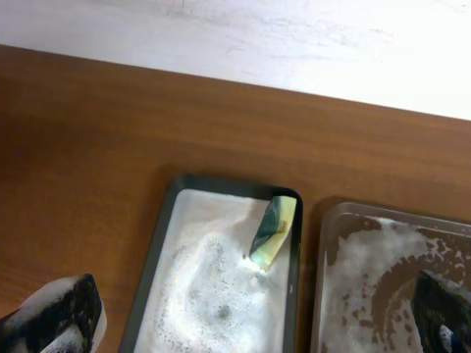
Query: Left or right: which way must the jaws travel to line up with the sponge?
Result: Right.
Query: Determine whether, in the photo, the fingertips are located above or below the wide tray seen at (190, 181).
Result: Below.
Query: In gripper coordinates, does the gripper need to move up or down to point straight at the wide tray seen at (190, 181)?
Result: Down.
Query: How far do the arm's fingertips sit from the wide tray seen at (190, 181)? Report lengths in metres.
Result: 0.382 m.
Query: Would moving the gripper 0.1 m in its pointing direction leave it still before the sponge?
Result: Yes.
